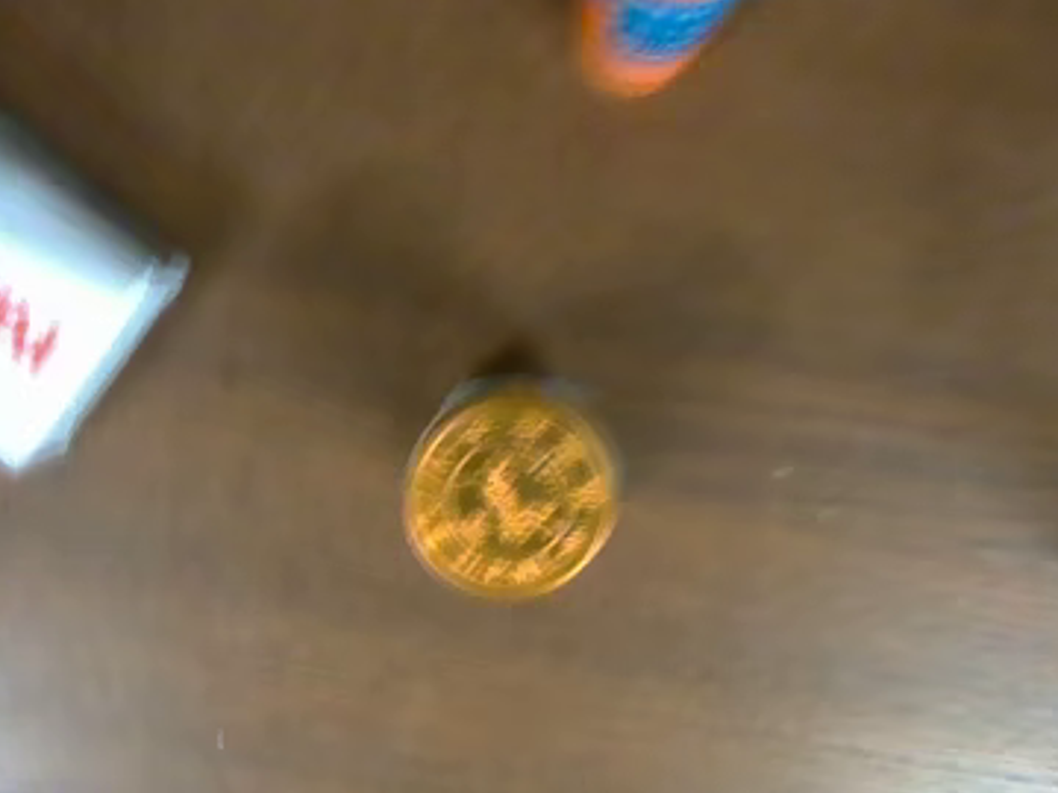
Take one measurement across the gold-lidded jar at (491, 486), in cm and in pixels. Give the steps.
True size ~ 4.0 cm
Edge pixels: (404, 486), (618, 486)
Apparent size = 618 - 404 = 214 px
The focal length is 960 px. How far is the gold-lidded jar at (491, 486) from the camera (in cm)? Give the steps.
Distance = focal length * true size / apparent size = 960 * 4.0 / 214 = 17.9 cm
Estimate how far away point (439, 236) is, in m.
0.217
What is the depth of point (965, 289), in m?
0.227
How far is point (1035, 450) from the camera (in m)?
0.237
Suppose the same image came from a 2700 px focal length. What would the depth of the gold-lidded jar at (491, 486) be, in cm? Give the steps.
Distance = focal length * true size / apparent size = 2700 * 4.0 / 214 = 50.5 cm
